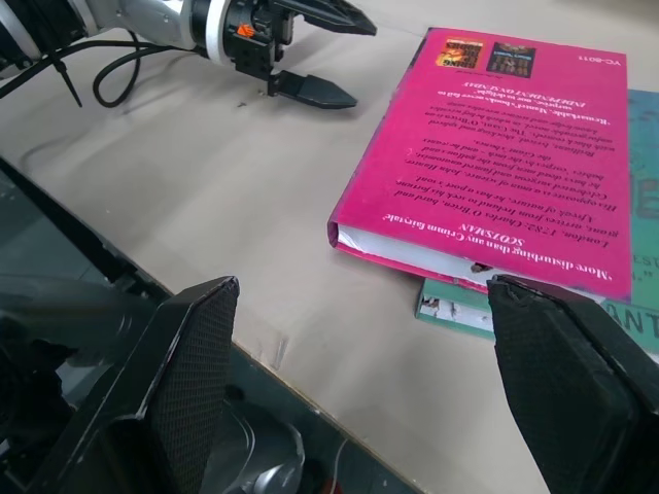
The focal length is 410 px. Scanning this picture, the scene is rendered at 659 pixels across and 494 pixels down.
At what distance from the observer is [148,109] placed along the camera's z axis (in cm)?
39.3

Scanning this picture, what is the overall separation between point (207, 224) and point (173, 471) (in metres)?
0.262

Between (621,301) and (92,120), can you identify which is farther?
(92,120)

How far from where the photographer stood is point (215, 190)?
328mm

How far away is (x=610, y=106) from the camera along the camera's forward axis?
275mm

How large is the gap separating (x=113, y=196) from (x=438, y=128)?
26.2 cm

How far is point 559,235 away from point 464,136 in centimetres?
9.1

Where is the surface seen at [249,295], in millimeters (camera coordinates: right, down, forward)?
(-52, 32, 274)

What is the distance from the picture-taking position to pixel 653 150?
0.290 meters

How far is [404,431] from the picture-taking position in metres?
0.223

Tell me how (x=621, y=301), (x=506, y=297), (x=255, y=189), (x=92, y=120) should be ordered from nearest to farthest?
(x=506, y=297) → (x=621, y=301) → (x=255, y=189) → (x=92, y=120)

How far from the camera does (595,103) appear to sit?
0.913ft

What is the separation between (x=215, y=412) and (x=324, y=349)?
0.173 meters

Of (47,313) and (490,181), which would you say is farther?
(47,313)

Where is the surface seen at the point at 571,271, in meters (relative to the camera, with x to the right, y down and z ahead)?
(0.127, 0.012, 0.206)

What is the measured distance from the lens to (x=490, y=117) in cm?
27.7

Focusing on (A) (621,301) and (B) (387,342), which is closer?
(A) (621,301)

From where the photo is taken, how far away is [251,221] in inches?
12.13

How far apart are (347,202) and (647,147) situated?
233 millimetres

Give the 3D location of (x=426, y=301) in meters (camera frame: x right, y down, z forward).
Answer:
(0.063, 0.033, 0.251)

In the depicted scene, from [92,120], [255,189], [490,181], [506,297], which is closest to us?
[506,297]

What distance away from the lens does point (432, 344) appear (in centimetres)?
25.0
